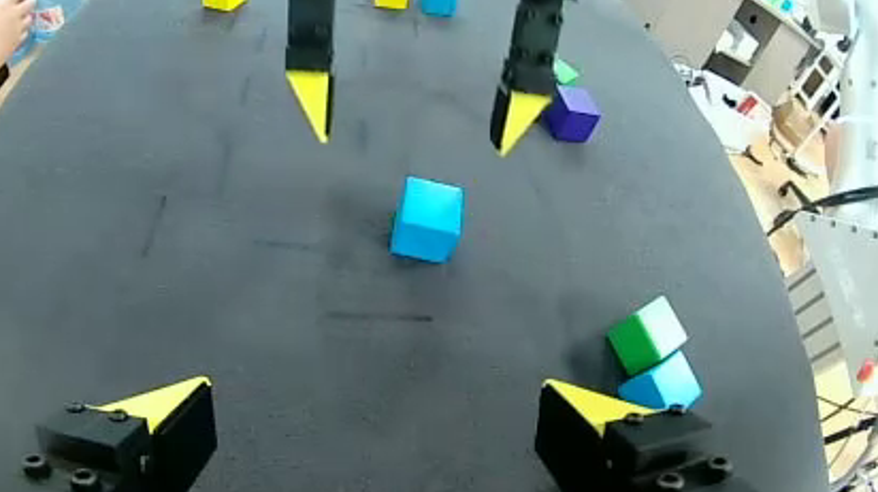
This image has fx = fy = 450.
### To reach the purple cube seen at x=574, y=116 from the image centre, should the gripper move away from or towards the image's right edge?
Towards

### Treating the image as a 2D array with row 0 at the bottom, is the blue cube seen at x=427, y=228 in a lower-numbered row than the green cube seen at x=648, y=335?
No

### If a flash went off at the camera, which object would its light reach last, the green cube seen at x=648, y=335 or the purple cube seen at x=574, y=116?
The purple cube

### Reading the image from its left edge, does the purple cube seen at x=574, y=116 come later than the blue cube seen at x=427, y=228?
Yes

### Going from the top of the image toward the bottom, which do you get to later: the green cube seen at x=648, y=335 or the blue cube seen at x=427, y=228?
The green cube

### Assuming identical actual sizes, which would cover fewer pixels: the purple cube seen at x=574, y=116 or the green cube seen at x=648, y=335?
The purple cube

